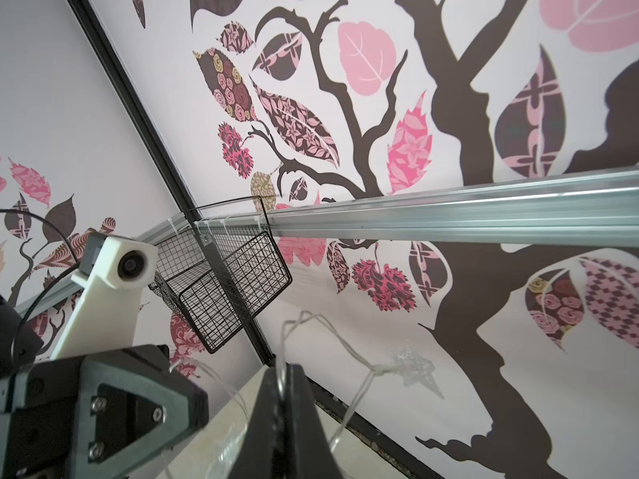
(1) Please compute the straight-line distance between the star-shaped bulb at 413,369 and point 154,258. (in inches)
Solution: ~14.7 in
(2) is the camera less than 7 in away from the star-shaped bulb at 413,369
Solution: No
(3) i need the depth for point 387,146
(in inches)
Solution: 10.3 in from the camera.
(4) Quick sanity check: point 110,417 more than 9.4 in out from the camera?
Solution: No
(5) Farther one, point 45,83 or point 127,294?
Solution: The more distant is point 45,83.
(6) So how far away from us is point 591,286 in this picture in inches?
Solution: 9.1 in, roughly.
